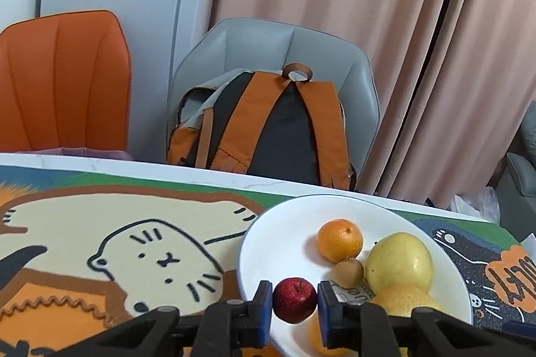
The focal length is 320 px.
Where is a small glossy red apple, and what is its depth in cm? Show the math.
Pixel: (295, 299)
Edge pixels: (294, 277), (294, 324)
Span in the image = 324 - 277 = 47 px
Actual span: about 2.2 cm
Distance from the camera = focal length * actual span / span in the image = 320 * 2.2 / 47 = 15.0 cm
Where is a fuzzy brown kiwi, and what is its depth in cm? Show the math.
Pixel: (349, 272)
Edge pixels: (346, 260), (346, 289)
Span in the image = 289 - 260 = 29 px
Actual span: about 2.6 cm
Distance from the camera = focal length * actual span / span in the image = 320 * 2.6 / 29 = 28.7 cm
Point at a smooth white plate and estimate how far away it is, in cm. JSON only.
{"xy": [269, 236], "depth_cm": 27.5}
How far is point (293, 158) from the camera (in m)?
0.60
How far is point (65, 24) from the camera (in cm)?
58.9
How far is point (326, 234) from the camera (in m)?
0.29
